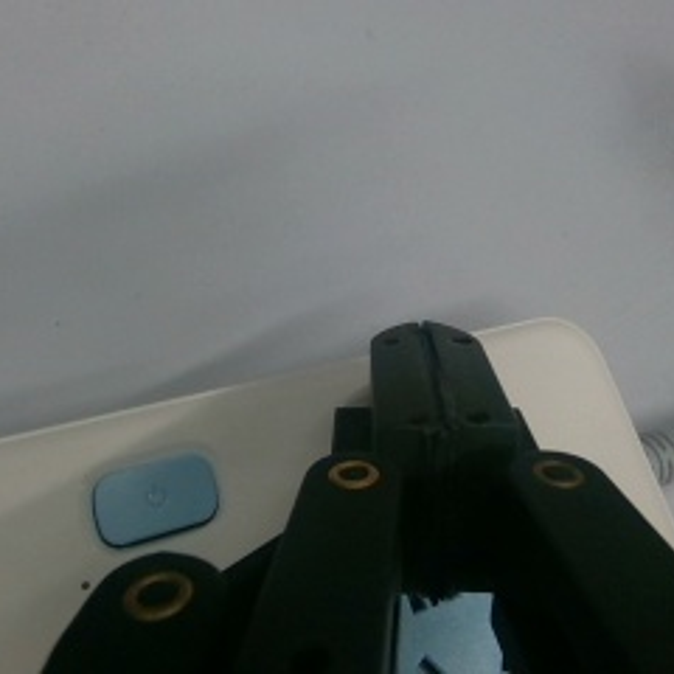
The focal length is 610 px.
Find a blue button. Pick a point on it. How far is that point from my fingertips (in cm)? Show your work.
Where the fingertips would meet: pixel (414, 377), depth ≈ 11.4 cm
Blue button: pixel (158, 498), depth ≈ 9.6 cm
Ahead = object depth - fingertip depth = 9.6 - 11.4 = -1.8 cm
Right of the fingertips ≈ -4.2 cm
Down from the fingertips ≈ 1.8 cm
Distance = √(ahead² + right² + down²) = √((-1.8)² + (-4.2)² + 1.8²) = 4.9 cm
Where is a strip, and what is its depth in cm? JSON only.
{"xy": [192, 453], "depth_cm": 10.0}
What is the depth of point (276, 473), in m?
0.10
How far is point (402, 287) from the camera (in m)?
0.16
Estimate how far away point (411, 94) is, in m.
0.18
